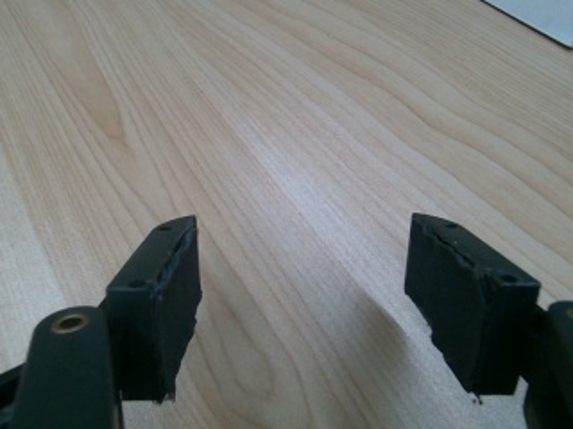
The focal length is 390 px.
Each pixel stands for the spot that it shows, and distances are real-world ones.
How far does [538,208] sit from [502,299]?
0.093 m

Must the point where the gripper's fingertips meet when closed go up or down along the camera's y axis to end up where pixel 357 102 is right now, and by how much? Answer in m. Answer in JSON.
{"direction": "up", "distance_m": 0.054}

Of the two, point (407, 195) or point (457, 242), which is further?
point (407, 195)

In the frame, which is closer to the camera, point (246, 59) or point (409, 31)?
point (246, 59)

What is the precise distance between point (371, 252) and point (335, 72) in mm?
91

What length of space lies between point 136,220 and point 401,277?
3.43 inches

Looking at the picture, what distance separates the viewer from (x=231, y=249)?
12.3 centimetres

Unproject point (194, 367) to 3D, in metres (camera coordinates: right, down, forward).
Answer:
(-0.025, 0.041, 0.103)

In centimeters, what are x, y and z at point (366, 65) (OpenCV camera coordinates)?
(3.6, -6.9, 18.0)

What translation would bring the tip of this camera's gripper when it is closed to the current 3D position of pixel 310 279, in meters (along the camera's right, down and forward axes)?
(0.003, 0.013, 0.007)

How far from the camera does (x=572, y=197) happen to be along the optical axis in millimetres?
143

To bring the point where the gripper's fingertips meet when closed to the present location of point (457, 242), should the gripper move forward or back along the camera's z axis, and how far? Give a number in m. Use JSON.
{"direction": "back", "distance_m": 0.033}

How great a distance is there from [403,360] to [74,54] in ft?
0.603

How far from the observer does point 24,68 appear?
0.165 m

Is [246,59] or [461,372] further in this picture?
[246,59]

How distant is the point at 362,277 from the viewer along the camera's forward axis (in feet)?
0.396

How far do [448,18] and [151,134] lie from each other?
165 mm

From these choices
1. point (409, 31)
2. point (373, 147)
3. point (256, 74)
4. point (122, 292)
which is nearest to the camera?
point (122, 292)

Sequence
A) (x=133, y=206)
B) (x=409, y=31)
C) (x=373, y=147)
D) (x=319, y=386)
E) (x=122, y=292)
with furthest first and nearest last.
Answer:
(x=409, y=31) → (x=373, y=147) → (x=133, y=206) → (x=319, y=386) → (x=122, y=292)

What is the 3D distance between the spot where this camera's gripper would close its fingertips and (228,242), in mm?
26

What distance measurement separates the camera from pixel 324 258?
12.4cm

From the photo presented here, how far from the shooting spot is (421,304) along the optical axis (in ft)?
0.295

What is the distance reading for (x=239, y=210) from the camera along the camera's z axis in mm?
132

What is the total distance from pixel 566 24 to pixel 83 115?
0.238 metres

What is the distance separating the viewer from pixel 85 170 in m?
0.137

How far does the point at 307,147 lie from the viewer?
0.149 metres

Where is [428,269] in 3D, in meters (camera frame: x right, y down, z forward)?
(0.031, 0.012, 0.086)
